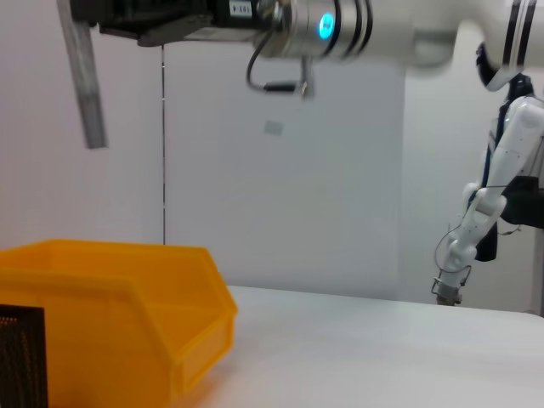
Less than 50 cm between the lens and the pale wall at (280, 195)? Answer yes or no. no
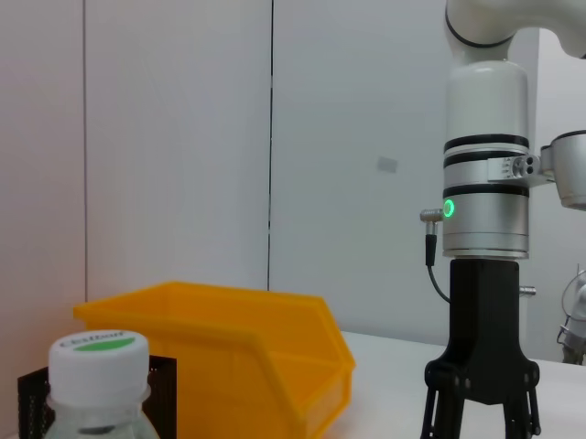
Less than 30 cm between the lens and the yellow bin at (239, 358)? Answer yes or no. no
